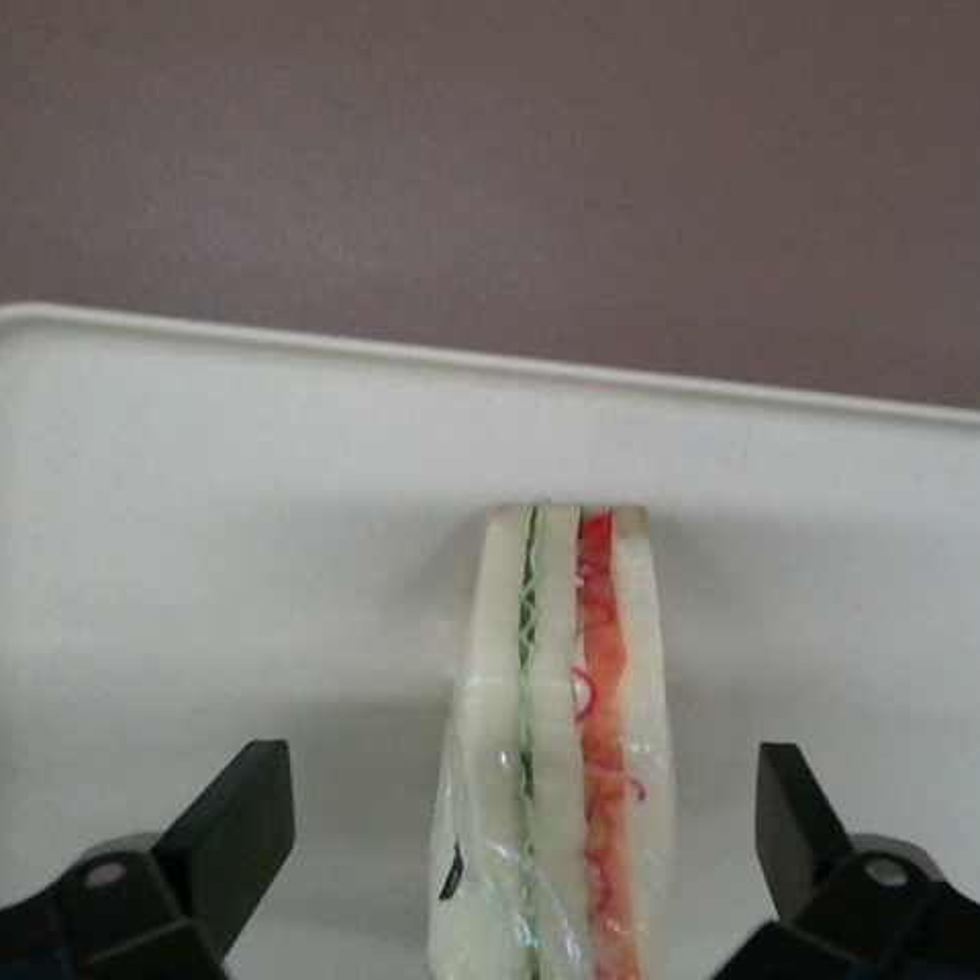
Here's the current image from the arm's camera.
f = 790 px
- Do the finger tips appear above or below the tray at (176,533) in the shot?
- Below.
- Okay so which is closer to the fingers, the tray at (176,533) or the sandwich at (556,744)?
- The sandwich.
